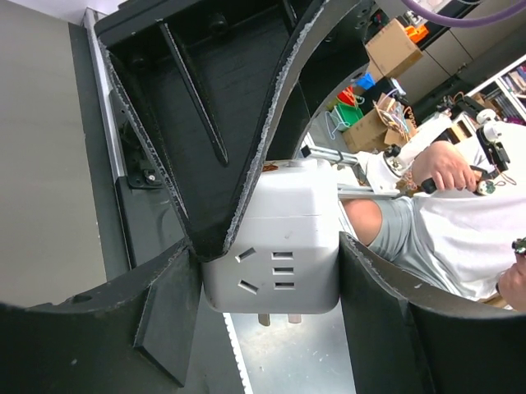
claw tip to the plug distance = 3.1 cm
